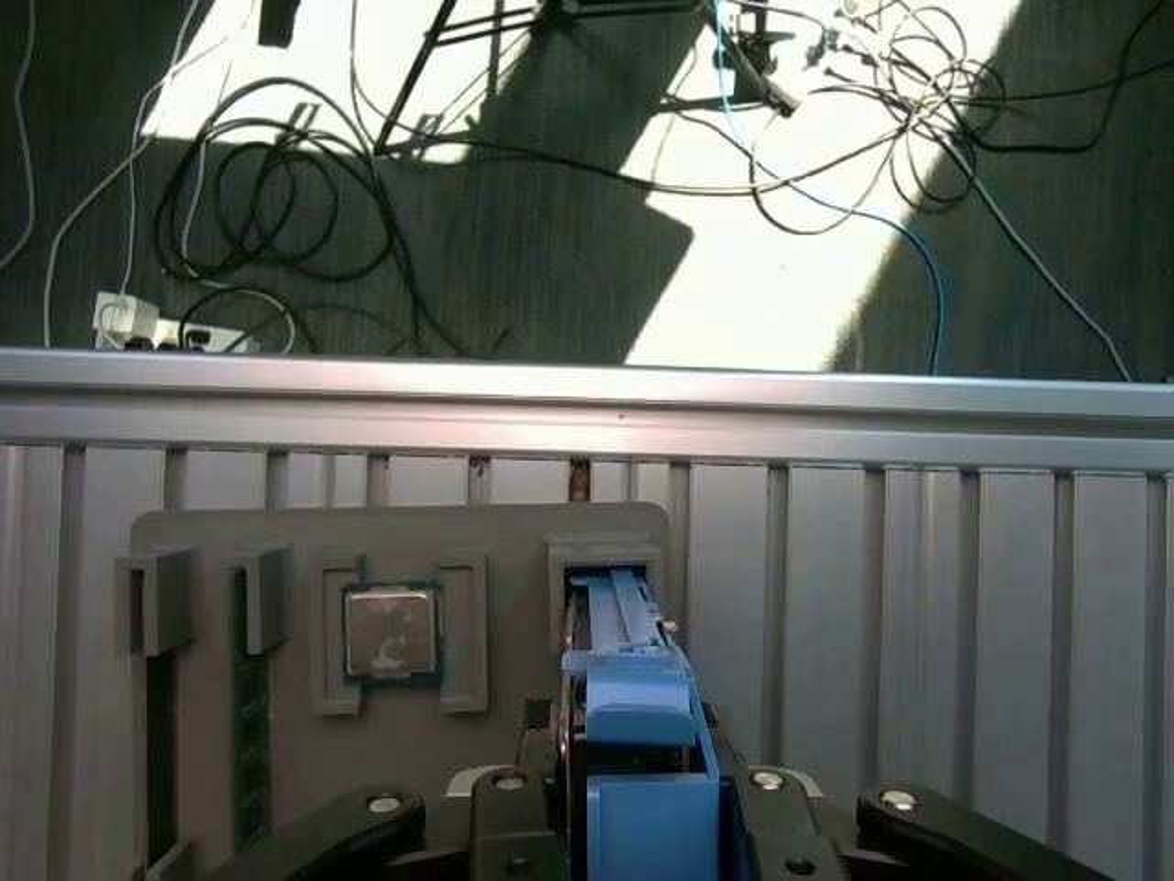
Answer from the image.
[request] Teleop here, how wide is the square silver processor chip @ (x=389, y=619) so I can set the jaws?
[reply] I'd say 33 millimetres.
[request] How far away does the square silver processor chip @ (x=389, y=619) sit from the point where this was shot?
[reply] It's 265 millimetres away.
